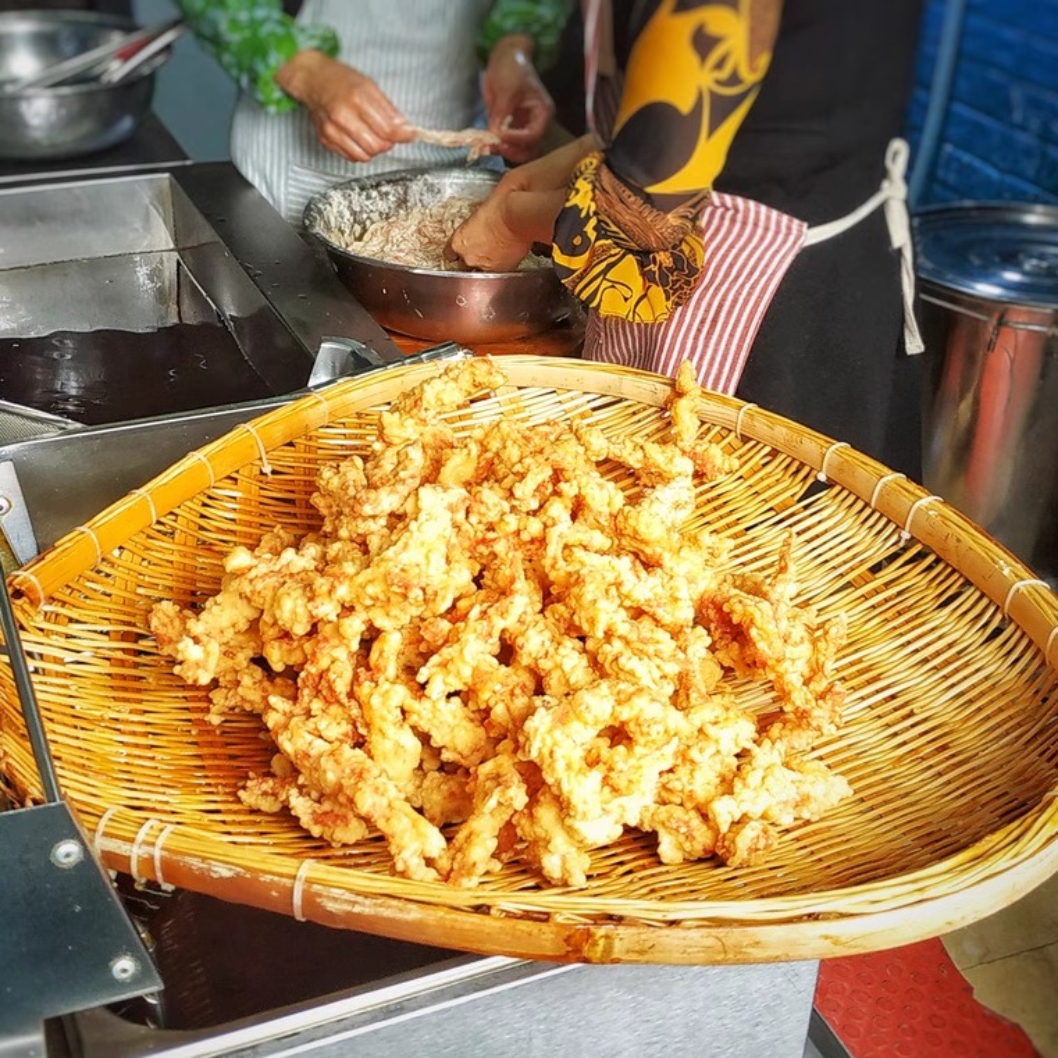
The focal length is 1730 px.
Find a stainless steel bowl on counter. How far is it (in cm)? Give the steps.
Pixel: (430, 288)
Edge pixels: (310, 199), (544, 330)
Size in pixels = √((544 − 310)² + (330 − 199)²) = 268 px
Physical size ≈ 25.6 cm
Depth = focal length × physical size / size in pixels = 1730 × 25.6 / 268 = 165.3 cm
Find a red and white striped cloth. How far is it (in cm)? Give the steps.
Pixel: (712, 300)
Edge pixels: (643, 367), (793, 217)
Size in pixels = √((793 − 643)² + (367 − 217)²) = 212 px
Physical size ≈ 19.0 cm
Depth = focal length × physical size / size in pixels = 1730 × 19.0 / 212 = 155.0 cm
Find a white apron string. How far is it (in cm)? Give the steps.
Pixel: (896, 231)
Edge pixels: (890, 142), (909, 353)
Size in pixels = √((909 − 890)² + (353 − 142)²) = 212 px
Physical size ≈ 20.0 cm
Depth = focal length × physical size / size in pixels = 1730 × 20.0 / 212 = 163.2 cm
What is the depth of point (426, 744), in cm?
120.8
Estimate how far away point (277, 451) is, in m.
1.394
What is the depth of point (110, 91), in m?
2.113
